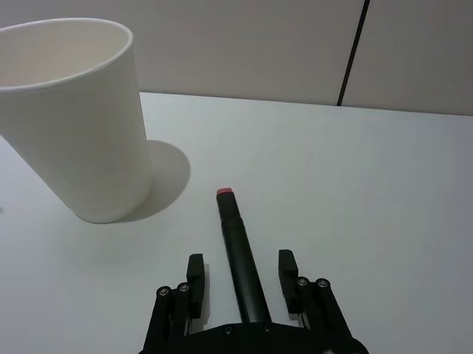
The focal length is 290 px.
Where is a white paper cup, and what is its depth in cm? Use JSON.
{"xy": [75, 119], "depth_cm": 14.0}
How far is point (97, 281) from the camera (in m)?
0.19
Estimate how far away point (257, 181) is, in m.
0.24
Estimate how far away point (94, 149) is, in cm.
16.0
